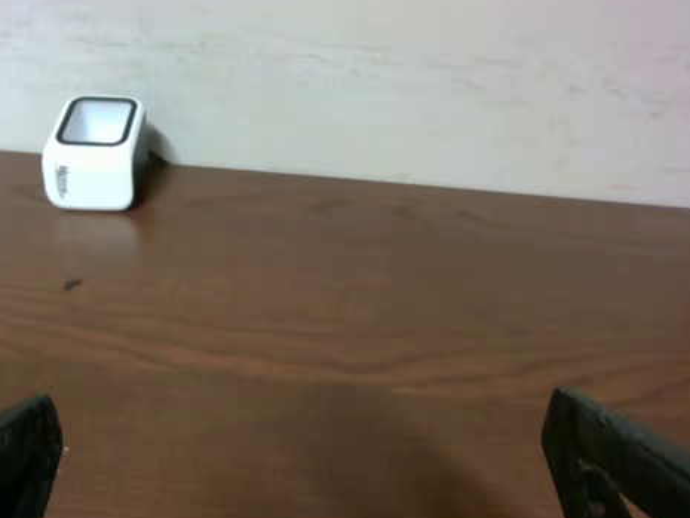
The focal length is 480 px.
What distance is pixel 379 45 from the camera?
0.525 meters

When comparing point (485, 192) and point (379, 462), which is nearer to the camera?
point (379, 462)

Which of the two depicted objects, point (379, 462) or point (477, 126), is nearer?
point (379, 462)

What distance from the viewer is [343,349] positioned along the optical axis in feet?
1.128

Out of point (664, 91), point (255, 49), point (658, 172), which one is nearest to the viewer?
point (255, 49)

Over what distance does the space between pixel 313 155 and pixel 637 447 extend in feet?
1.780

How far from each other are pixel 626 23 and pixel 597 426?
57.7cm

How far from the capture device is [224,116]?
55.9 centimetres

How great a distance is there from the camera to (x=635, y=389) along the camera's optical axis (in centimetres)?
34.9

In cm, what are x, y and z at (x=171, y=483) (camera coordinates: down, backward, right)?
(11.7, -24.1, -9.1)

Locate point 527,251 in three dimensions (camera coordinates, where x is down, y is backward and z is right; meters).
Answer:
(-0.007, -0.498, 0.179)

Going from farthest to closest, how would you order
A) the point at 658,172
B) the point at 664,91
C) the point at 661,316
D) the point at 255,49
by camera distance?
1. the point at 658,172
2. the point at 664,91
3. the point at 255,49
4. the point at 661,316

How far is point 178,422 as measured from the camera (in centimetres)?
27.3

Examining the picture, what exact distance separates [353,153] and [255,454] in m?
0.406

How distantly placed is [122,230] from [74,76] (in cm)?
22.8

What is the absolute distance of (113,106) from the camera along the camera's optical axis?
491 mm

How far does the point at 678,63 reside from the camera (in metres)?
0.549

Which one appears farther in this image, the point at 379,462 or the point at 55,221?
the point at 55,221

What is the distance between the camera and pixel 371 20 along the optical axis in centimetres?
51.2

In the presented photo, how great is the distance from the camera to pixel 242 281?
1.305 feet

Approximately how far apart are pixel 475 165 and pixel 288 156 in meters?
0.226

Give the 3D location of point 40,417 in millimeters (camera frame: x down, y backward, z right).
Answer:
(31, -87, -59)

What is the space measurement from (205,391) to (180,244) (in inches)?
7.10
